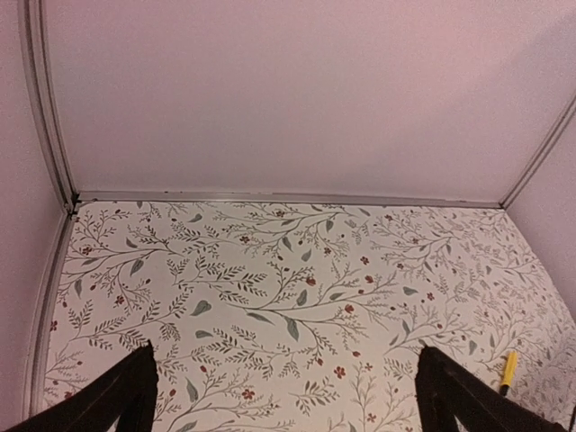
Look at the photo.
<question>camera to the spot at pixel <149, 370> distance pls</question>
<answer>8.9 cm</answer>
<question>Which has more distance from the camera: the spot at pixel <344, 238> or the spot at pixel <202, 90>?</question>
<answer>the spot at pixel <344, 238></answer>
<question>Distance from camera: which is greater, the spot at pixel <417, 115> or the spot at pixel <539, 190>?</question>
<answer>the spot at pixel <539, 190></answer>
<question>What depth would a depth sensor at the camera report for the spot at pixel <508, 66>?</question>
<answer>47.5 cm</answer>
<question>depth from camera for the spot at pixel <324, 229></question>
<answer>56.0 cm</answer>
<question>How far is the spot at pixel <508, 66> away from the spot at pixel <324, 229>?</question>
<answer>52.7 cm</answer>
